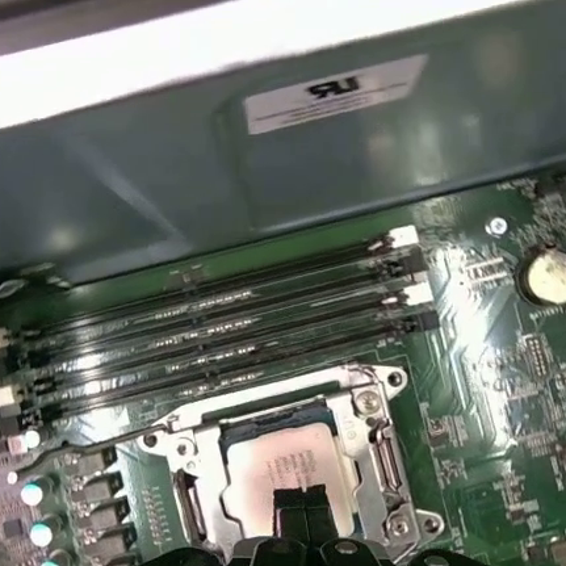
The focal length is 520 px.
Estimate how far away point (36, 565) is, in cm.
19.4
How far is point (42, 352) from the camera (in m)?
0.193
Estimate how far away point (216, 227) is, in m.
0.169
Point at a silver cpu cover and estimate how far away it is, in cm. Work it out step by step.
Pixel: (235, 447)
Endpoints: (178, 506), (400, 452)
Apparent span = sqrt((400 - 178)^2 + (506 - 452)^2) = 228 px
Real span ≈ 8.3 cm
Depth = focal length * real span / apparent span = 520 * 8.3 / 228 = 18.9 cm
